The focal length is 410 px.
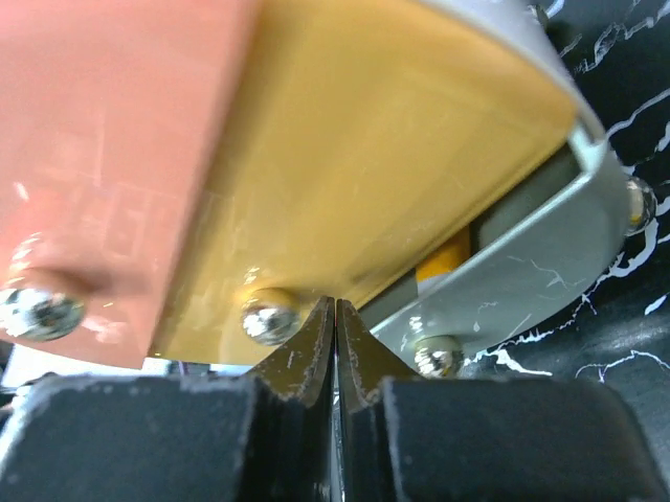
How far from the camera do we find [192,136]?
0.279 ft

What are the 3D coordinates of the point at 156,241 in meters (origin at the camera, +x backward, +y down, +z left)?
(-0.114, -0.004, 0.051)

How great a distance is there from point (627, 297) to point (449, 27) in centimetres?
14.9

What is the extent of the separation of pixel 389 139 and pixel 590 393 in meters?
0.073

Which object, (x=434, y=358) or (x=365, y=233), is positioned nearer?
(x=365, y=233)

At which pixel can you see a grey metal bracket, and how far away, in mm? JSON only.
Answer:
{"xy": [523, 261], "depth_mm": 124}

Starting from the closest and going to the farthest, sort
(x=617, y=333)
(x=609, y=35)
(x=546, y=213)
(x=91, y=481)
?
1. (x=91, y=481)
2. (x=546, y=213)
3. (x=617, y=333)
4. (x=609, y=35)

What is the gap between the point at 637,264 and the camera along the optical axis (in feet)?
0.554

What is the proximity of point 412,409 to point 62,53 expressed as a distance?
3.13 inches

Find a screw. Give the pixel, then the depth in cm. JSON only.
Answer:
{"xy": [270, 319], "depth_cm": 15.2}

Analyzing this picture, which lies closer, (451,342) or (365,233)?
(365,233)

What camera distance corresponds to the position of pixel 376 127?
3.58 inches

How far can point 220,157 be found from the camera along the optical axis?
0.094m

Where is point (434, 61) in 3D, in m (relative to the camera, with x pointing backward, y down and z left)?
(-0.081, -0.039, -0.019)

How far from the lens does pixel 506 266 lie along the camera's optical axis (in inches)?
4.89

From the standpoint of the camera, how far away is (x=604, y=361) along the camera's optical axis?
0.175 m

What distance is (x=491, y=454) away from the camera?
0.100ft

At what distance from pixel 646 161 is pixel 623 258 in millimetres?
42

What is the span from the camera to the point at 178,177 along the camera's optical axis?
3.70 inches
